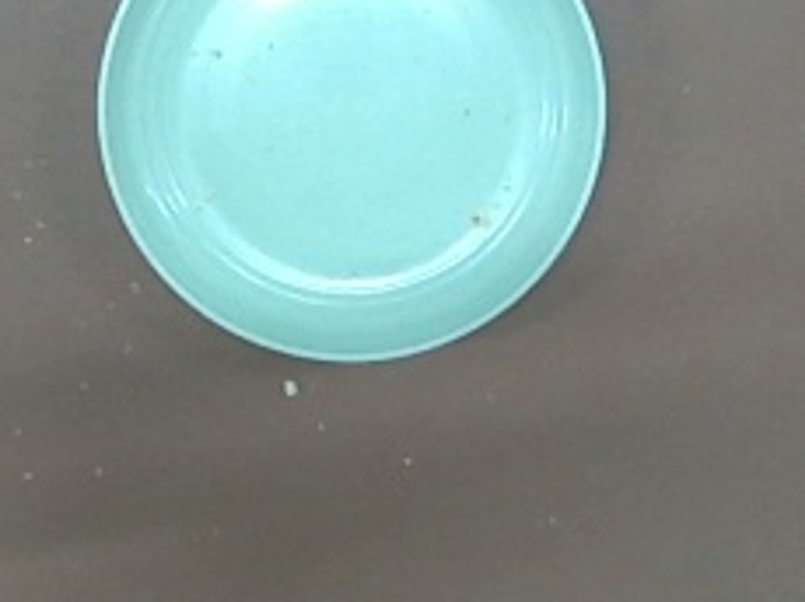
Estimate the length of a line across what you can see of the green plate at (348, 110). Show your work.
Physical size ≈ 19.9 cm
Edges: (99, 110), (607, 110)
Size in pixels = 607 - 99 = 508 px
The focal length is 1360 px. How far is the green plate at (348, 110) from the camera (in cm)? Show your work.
Distance from the camera = focal length × physical size / size in pixels = 1360 × 19.9 / 508 = 53.3 cm
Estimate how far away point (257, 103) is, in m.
0.544
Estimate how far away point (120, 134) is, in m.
0.536
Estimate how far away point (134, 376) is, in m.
0.564
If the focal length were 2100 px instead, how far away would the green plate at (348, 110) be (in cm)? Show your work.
Distance from the camera = focal length × physical size / size in pixels = 2100 × 19.9 / 508 = 82.3 cm
